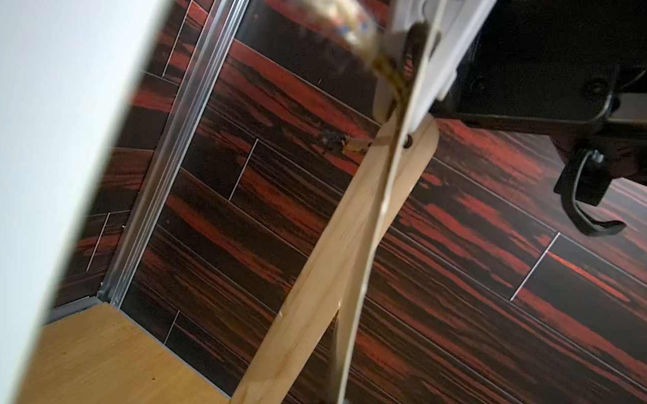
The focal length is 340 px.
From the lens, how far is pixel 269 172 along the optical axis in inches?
21.41

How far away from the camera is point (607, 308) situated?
0.45 metres

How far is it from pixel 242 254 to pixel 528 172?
440 mm

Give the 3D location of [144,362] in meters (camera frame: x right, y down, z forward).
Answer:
(-0.279, 0.236, 0.511)

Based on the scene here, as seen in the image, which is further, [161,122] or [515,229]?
[161,122]

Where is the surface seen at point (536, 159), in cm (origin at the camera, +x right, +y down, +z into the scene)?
(28.2, -5.1, 45.6)

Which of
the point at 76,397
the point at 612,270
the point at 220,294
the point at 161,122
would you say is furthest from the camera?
the point at 220,294

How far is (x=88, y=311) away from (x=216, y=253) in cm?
22.1

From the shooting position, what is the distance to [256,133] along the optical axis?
54.5cm

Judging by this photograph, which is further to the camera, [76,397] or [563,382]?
[563,382]

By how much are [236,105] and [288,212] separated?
7.07 inches

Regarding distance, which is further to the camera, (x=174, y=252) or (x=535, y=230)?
(x=174, y=252)

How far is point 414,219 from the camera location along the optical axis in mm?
495

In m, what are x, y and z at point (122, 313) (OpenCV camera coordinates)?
(-0.346, 0.181, 0.571)

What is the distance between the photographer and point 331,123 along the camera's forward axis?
0.51 m

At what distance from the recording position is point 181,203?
1.922 feet

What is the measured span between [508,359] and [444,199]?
23.7 centimetres

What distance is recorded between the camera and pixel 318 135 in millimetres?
520

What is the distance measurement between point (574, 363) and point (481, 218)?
22.9 cm

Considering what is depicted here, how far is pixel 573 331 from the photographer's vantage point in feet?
1.51

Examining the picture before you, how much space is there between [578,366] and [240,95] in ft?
2.02

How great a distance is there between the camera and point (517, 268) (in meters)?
0.47

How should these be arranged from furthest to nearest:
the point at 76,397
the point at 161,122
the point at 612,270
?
the point at 161,122
the point at 612,270
the point at 76,397
